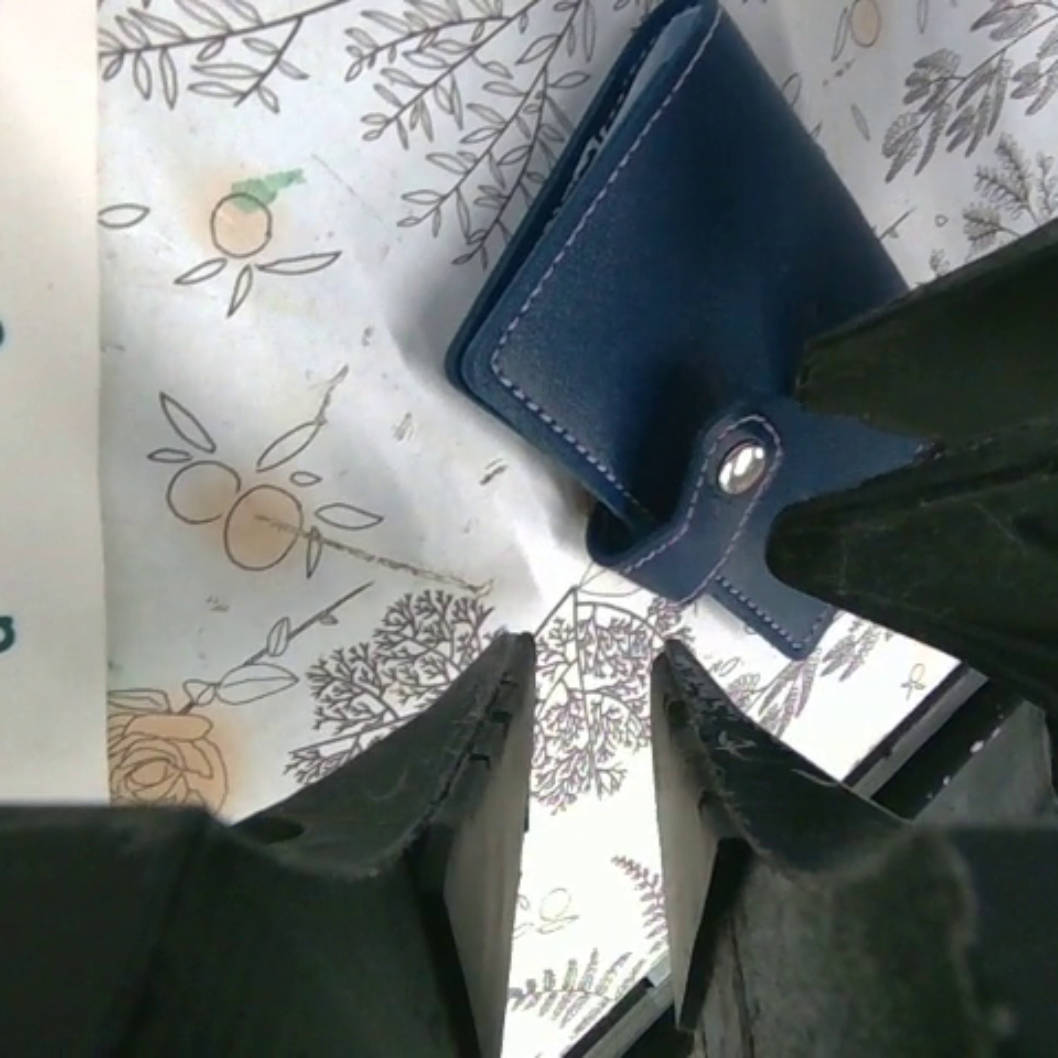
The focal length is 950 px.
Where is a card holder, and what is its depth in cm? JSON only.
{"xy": [691, 254], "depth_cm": 15.1}
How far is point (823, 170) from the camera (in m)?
0.17
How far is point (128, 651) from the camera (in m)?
0.13
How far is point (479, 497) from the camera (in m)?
0.16
